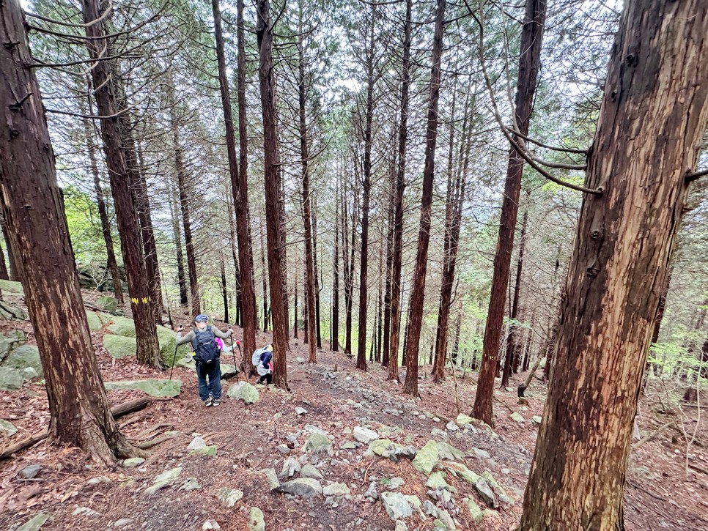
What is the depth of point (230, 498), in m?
2.69
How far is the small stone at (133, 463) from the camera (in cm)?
311.6
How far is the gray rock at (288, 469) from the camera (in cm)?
328.4
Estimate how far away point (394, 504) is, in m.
2.85
